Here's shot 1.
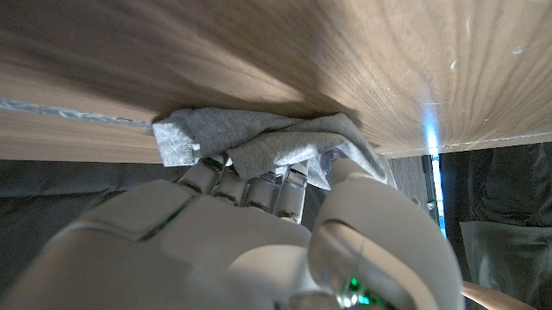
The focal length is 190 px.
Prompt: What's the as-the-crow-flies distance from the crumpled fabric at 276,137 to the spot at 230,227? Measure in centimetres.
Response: 5.4 cm

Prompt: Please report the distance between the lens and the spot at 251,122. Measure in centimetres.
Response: 10.2 cm

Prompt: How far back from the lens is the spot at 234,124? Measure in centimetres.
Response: 9.9 cm

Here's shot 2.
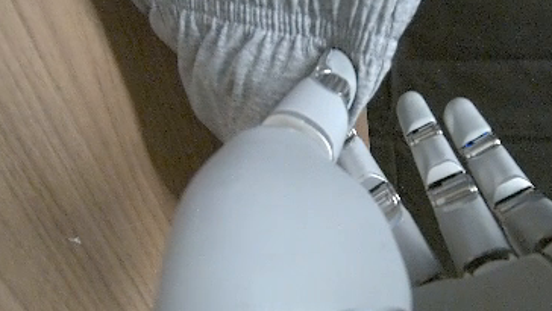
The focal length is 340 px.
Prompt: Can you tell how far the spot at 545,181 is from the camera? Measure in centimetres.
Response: 46.9 cm

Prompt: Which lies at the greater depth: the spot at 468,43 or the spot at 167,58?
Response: the spot at 468,43

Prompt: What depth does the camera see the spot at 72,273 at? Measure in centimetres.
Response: 20.9 cm

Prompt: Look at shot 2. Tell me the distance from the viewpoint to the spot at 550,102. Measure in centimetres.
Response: 43.9 cm

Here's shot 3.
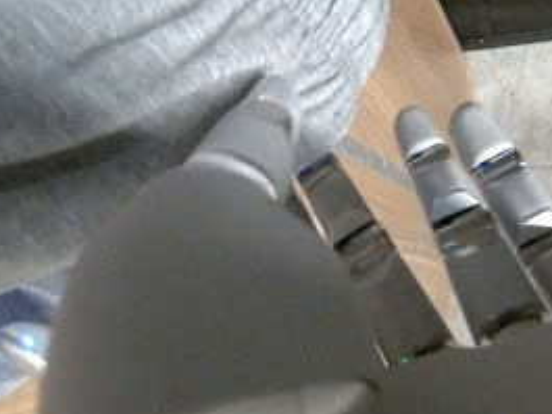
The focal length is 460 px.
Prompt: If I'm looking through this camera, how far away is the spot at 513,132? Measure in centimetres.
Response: 82.3 cm

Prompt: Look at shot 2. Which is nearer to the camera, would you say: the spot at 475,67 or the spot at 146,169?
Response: the spot at 146,169

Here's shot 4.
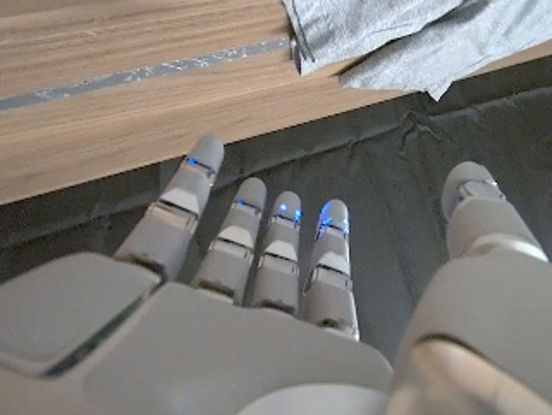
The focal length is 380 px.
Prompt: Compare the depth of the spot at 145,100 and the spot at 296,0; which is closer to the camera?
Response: the spot at 296,0

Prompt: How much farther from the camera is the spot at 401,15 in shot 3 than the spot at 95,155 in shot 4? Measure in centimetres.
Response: 9.7 cm

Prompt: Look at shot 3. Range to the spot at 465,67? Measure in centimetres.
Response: 77.9 cm

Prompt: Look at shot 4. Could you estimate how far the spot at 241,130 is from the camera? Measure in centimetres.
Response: 53.0 cm

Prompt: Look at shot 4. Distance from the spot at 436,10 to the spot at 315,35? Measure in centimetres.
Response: 12.0 cm

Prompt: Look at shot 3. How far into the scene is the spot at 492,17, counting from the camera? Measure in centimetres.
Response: 68.1 cm

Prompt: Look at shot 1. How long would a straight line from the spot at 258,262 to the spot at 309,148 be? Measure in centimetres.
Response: 6.5 cm

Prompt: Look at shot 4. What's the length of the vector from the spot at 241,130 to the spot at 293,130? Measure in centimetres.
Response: 11.4 cm

